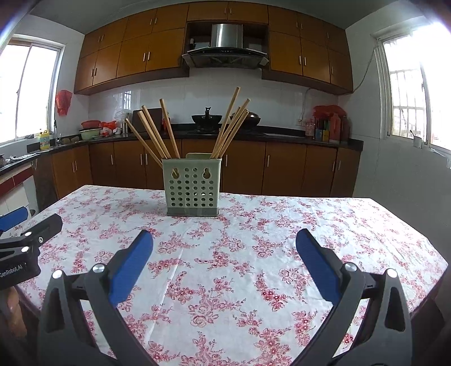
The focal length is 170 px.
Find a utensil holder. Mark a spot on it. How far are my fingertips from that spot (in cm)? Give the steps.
Where the fingertips would meet: pixel (226, 231), depth ≈ 12.9 cm
Utensil holder: pixel (191, 179), depth ≈ 38.2 cm
Forward = object depth - fingertip depth = 38.2 - 12.9 = 25.3 cm
Right of the fingertips ≈ -7.5 cm
Down from the fingertips ≈ -4.5 cm
Straight-line distance = sqrt(forward^2 + right^2 + down^2) = sqrt(25.3^2 + (-7.5)^2 + (-4.5)^2) = 26.8 cm
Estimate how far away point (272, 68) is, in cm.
144.8
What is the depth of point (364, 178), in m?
1.47
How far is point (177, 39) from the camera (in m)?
1.32
